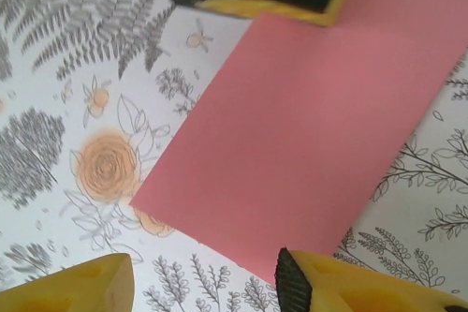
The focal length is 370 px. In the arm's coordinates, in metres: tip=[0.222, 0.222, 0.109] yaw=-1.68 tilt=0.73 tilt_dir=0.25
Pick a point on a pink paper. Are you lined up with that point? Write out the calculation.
Pink paper: at (285, 148)
Going straight down, the gripper lands at: (260, 245)
Offset right in the image ~ 0.015 m
Offset up in the image ~ 0.045 m
Image right, in the arm's axes = (cos(yaw), sin(yaw)) = (cos(-1.68), sin(-1.68)) = (-0.109, -0.994)
Image up, in the arm's axes = (-sin(yaw), cos(yaw)) = (0.994, -0.109)
Move = offset right * image right + offset up * image up = 0.015 * (-0.109, -0.994) + 0.045 * (0.994, -0.109) = (0.043, -0.020) m
Target = tip + move = (0.222, 0.222) + (0.043, -0.020) = (0.265, 0.202) m
Length of the move = sqrt(0.043**2 + (-0.020)**2) = 0.047 m
Lined up (within 0.02 m)? 0.047 >= 0.02, so no
